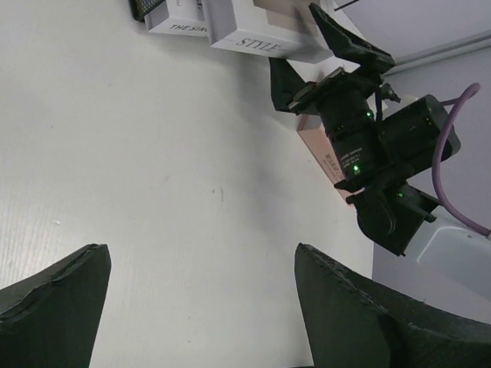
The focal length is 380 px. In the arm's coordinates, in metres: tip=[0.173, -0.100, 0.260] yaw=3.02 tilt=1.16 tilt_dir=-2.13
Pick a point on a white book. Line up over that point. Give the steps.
White book: at (176, 17)
Where the gripper would land: (4, 251)
Gap right in the picture ~ 0.134 m
Gap up in the picture ~ 0.244 m
Picture right, in the arm's axes = (cos(yaw), sin(yaw)) = (cos(3.02), sin(3.02)) = (-0.993, 0.121)
Picture up, in the arm's axes = (-sin(yaw), cos(yaw)) = (-0.121, -0.993)
Move = gap right * picture right + gap up * picture up = 0.134 * (-0.993, 0.121) + 0.244 * (-0.121, -0.993) = (-0.163, -0.226) m
Goal = tip + move = (0.173, -0.100) + (-0.163, -0.226) = (0.010, -0.326) m
Length of the move = sqrt((-0.163)**2 + (-0.226)**2) = 0.279 m
Lined up already (within 0.02 m)? 0.279 >= 0.02, so no
